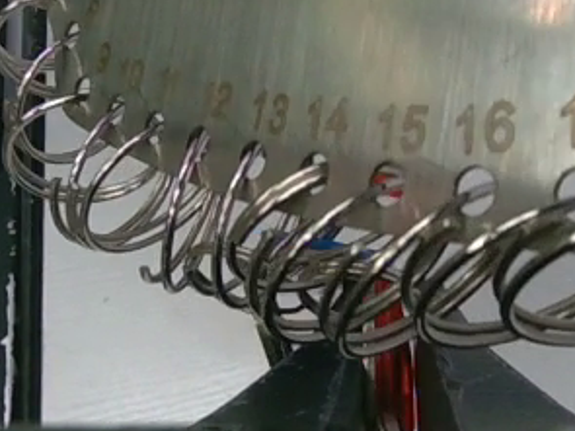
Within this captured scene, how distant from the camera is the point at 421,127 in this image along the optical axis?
0.078m

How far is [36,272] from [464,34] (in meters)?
0.395

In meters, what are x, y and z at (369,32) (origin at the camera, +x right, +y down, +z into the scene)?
(0.009, -0.020, 0.083)

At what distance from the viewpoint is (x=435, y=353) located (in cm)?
10.1

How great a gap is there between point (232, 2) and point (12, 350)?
1.182ft

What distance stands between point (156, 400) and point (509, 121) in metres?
0.347

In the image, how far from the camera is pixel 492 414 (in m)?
0.080

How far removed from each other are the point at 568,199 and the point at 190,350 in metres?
0.351

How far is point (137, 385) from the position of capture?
39.9 centimetres

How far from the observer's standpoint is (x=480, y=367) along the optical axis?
95 mm

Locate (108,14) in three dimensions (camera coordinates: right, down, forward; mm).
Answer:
(-24, -28, 109)

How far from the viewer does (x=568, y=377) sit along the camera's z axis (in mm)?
372

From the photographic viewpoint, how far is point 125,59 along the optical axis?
0.106 meters

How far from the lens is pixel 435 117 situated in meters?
0.078

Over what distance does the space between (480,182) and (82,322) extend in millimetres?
372

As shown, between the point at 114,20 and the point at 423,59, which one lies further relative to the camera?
the point at 114,20

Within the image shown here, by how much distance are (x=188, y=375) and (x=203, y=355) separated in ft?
0.040

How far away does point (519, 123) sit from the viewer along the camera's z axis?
7.3cm

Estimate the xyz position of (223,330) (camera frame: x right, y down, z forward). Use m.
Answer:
(-0.032, 0.060, 0.408)
